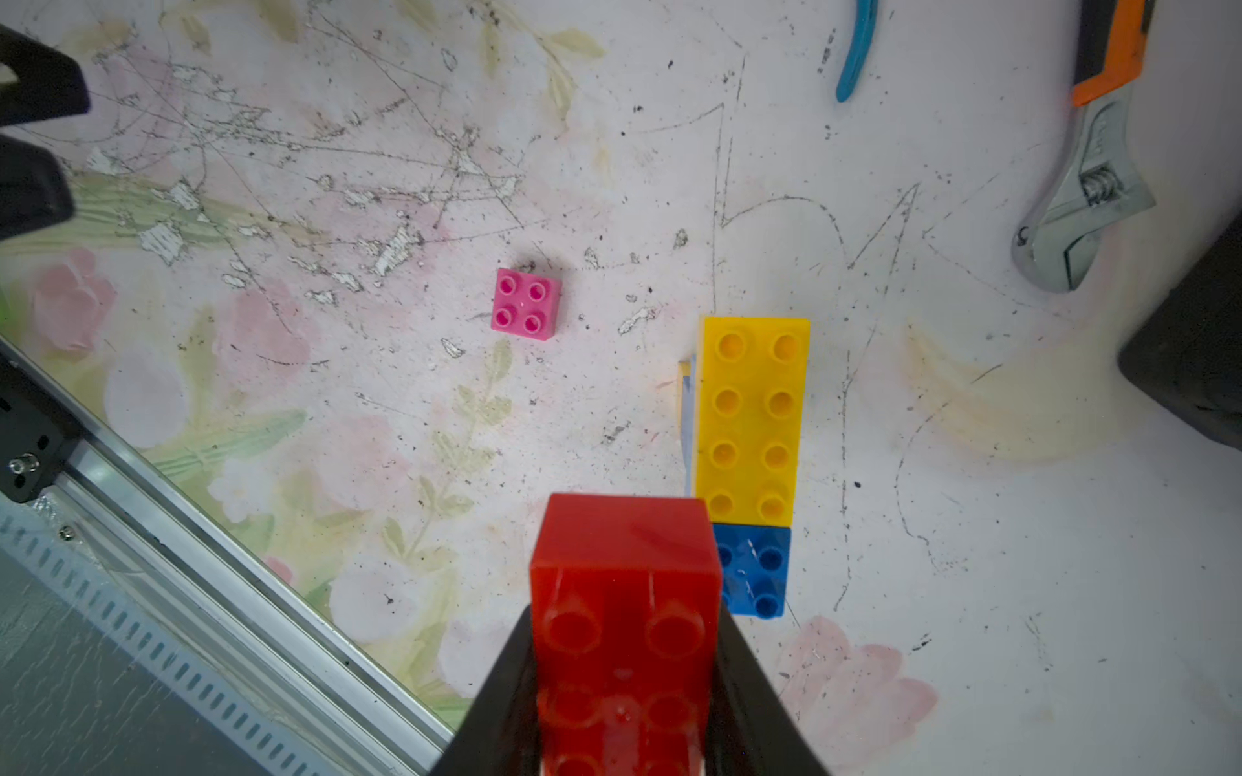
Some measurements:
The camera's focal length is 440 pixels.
Prompt: Would you mind estimating how wide the loose pink brick near (525, 305) is? Measure in cm.
Response: Something like 3.5 centimeters.

Prompt: closest to cam between the red brick near (625, 564) and the orange-handled wrench?
Response: The red brick is the nearer one.

